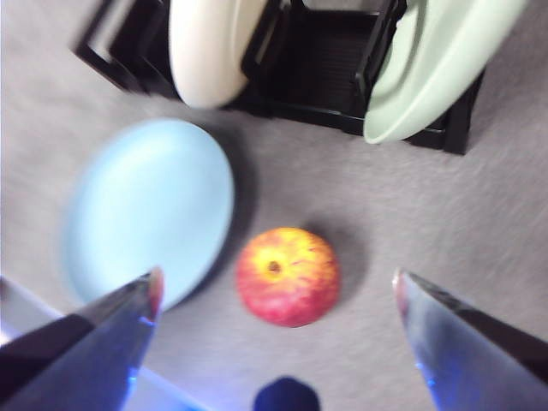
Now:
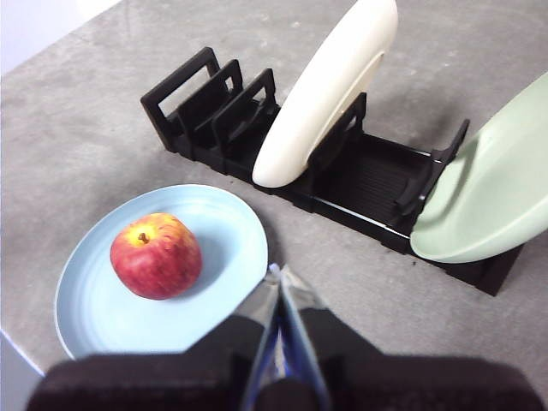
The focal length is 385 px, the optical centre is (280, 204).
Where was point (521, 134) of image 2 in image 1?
out of view
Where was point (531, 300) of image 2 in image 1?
[503, 149]
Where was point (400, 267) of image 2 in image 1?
[365, 151]
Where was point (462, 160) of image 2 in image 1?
[415, 9]
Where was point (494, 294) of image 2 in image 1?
[463, 153]
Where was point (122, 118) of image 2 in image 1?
[74, 70]
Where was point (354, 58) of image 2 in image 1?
out of view
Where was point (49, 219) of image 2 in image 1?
[41, 191]
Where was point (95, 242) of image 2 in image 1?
[80, 203]
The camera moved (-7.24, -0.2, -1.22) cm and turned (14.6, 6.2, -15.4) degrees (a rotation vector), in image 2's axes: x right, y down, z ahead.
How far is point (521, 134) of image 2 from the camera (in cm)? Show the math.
In image 1: out of view, so can't triangulate
Depth ≈ 33.9 cm
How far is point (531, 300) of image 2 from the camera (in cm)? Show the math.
In image 1: (503, 149)
Lens distortion: small
Without the rotation = (503, 149) rotated by (-14.6, -6.2, 15.4) degrees = (447, 300)
Parallax in x = 447 − 531 = -84 px
Pixels from centre = 447 − 280 = 167 px
Depth = (focal length × move right − pixels from centre × move ahead) / parallax = (385 × (-7.24) − 167 × (-1.22)) / (-84) = (-2787.4 − (-203.74)) / (-84) = -2583.66 / (-84) = 30.8 cm
